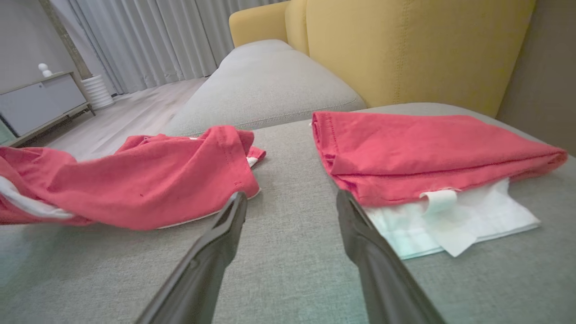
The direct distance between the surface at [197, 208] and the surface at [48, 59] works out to 349.3 centimetres.
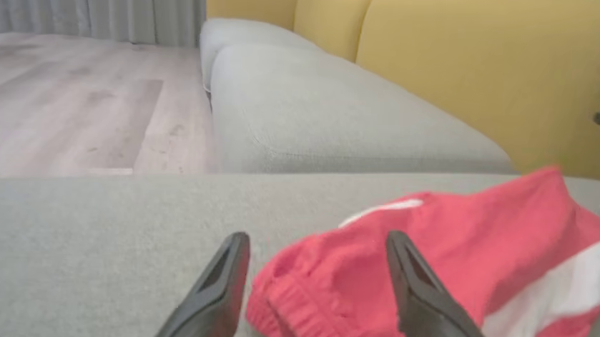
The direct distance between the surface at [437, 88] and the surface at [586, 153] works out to 45.3 centimetres.
